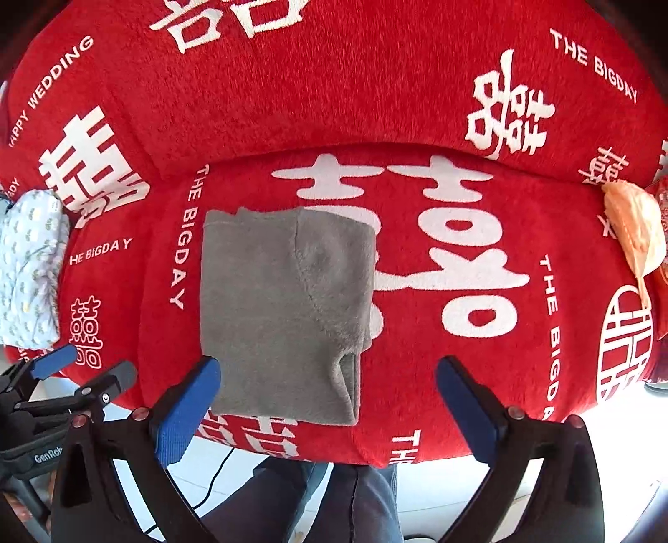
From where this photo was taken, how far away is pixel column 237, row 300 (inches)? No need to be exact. 12
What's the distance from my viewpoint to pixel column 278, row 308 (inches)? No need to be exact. 12
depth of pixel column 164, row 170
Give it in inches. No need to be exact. 17
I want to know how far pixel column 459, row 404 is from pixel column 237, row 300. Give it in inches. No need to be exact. 11
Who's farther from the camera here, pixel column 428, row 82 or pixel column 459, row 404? pixel column 428, row 82
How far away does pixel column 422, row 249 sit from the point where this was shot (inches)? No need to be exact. 13
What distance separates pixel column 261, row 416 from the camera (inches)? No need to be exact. 12
